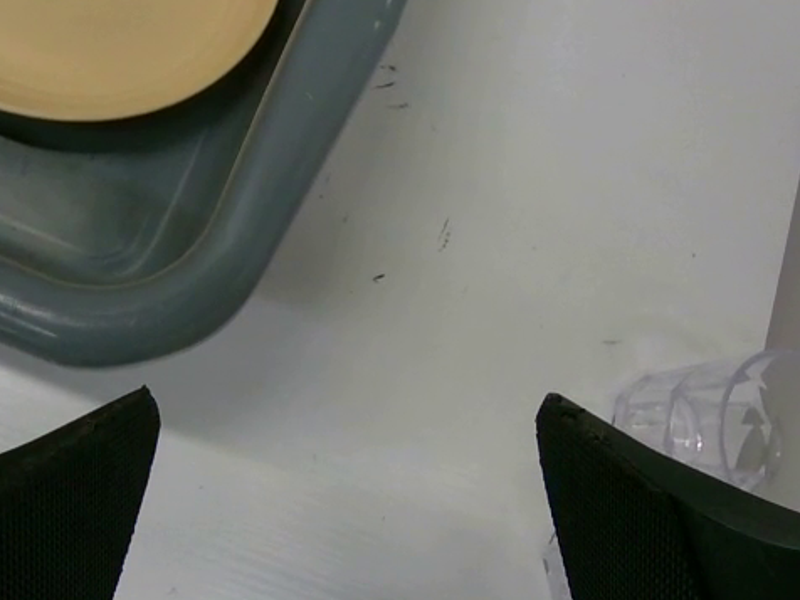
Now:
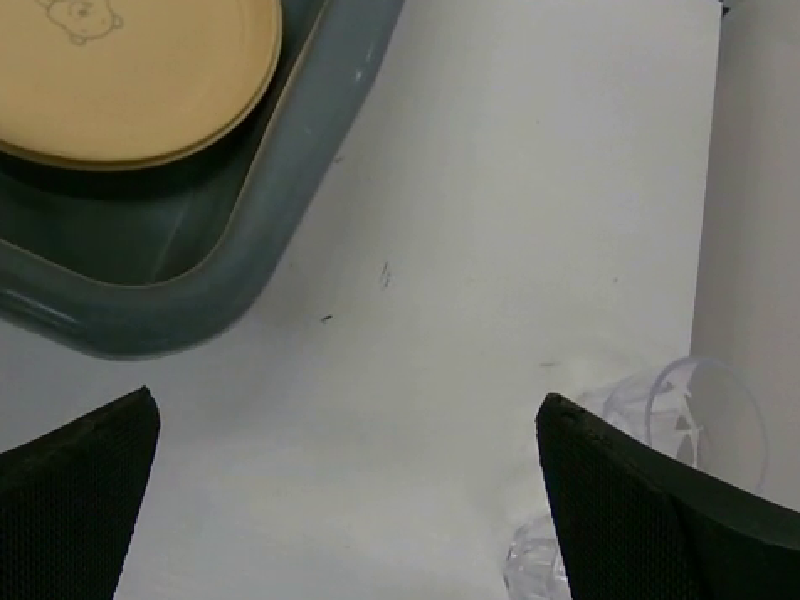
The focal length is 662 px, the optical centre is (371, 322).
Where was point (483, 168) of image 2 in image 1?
[557, 124]
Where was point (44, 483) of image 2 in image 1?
on the gripper
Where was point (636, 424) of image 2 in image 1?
[700, 414]
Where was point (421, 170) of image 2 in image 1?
[489, 122]
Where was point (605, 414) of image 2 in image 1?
[670, 402]
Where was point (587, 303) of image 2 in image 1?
[660, 279]
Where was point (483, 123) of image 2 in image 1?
[561, 73]
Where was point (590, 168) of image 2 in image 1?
[677, 130]
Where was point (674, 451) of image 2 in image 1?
[742, 445]
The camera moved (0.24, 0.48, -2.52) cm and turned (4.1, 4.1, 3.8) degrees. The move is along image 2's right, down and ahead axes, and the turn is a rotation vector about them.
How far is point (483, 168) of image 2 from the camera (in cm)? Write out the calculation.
Match in image 1: (557, 124)
Lens distortion: small
Without the rotation = (557, 124) rotated by (-4.1, -4.1, -3.8) degrees = (492, 168)
Disparity in x = 492 − 483 = 9 px, too small to triangulate
Depth ≈ 43.7 cm
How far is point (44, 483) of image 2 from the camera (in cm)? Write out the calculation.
Match in image 1: it moves with the camera, so can't triangulate
Depth ≈ 9.9 cm
